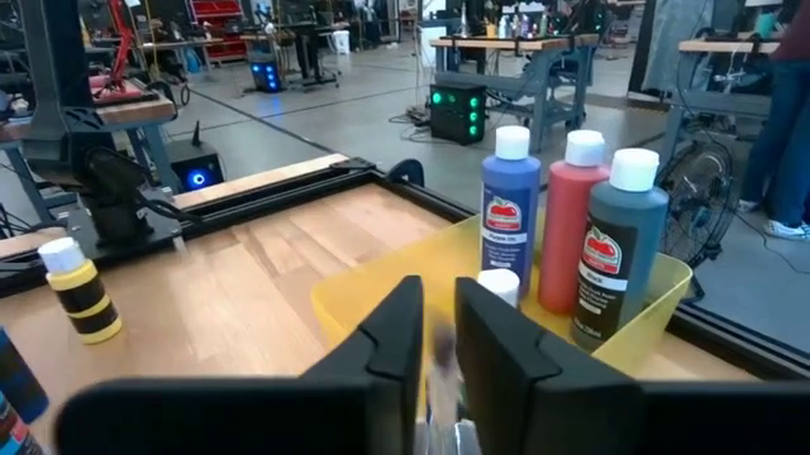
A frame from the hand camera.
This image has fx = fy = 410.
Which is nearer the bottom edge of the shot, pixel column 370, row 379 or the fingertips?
Pixel column 370, row 379 is closer to the bottom edge than the fingertips.
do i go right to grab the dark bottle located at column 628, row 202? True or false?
true
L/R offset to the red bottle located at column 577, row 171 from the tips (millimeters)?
Probably 126mm right.
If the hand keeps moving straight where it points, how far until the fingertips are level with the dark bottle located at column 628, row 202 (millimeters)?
About 166mm.
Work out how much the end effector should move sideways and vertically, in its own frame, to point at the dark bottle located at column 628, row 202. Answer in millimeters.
You'd move 140mm right and 27mm down.
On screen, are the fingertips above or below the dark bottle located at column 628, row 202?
In the picture, the fingertips are below the dark bottle located at column 628, row 202.
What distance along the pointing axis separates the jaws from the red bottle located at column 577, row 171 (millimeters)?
Estimated 221mm.
